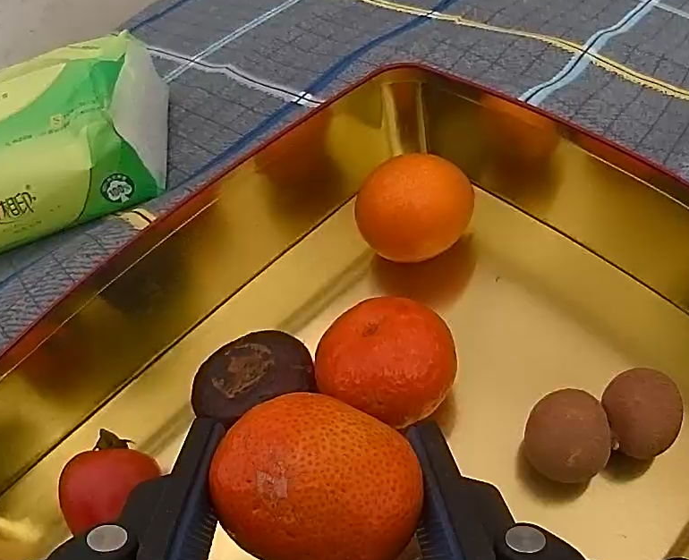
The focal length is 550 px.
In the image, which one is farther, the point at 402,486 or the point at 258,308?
the point at 258,308

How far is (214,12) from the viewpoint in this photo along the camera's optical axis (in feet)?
1.23

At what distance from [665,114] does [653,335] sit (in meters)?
0.12

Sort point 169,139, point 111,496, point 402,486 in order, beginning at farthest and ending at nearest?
point 169,139, point 111,496, point 402,486

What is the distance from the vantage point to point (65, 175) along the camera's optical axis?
0.21 meters

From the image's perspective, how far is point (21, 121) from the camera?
215mm

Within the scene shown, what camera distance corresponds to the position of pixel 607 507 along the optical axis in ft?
0.44

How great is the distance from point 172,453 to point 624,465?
5.50 inches

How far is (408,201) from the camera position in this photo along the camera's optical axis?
17.2 cm

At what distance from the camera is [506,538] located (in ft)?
0.26

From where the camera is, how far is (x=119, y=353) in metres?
0.17

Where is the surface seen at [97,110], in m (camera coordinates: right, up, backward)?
(-0.106, 0.074, -0.214)

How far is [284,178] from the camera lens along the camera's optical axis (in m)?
0.18

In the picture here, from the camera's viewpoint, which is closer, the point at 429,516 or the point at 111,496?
the point at 429,516

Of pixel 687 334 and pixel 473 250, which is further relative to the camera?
pixel 473 250

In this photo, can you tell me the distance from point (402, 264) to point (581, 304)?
65 millimetres

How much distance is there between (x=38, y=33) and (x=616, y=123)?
92.6cm

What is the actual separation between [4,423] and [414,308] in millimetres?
133

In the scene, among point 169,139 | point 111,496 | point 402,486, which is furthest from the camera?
point 169,139

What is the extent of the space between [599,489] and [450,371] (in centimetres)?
5.7

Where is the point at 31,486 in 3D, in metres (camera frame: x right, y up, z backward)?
(-0.110, -0.073, -0.162)

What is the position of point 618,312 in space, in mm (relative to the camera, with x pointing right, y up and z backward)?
(92, -10, -168)

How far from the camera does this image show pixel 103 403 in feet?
0.58
